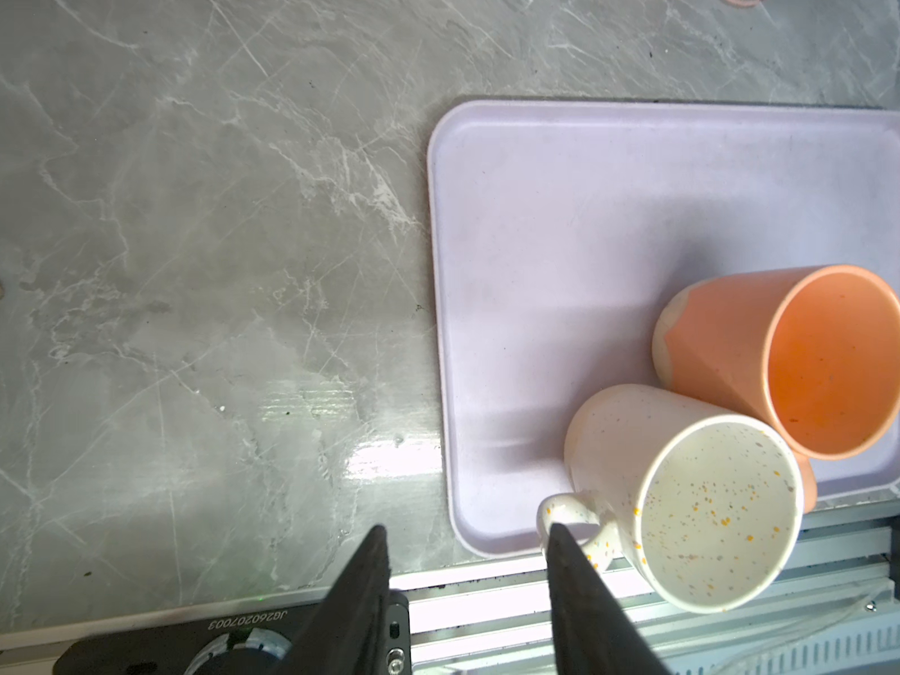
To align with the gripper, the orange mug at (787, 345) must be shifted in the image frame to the left.
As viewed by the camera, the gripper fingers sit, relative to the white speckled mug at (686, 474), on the left.
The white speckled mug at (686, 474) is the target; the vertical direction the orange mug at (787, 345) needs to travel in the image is down.
